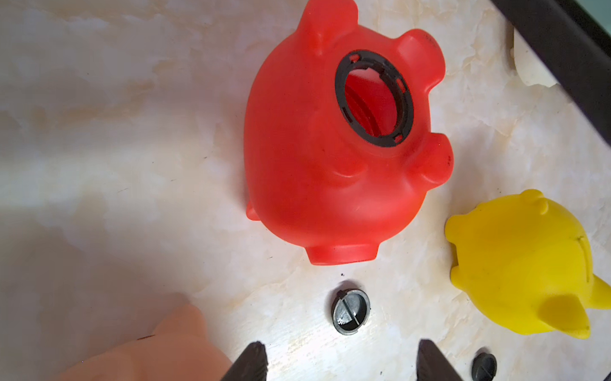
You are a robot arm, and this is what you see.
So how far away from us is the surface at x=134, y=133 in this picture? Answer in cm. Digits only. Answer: 17.6
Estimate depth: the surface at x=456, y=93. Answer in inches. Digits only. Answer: 10.9
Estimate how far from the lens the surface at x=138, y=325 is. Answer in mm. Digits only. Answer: 179
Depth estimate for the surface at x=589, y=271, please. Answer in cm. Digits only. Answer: 19.8
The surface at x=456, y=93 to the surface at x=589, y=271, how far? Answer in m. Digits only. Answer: 0.185
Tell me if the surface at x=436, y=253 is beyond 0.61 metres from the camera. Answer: no
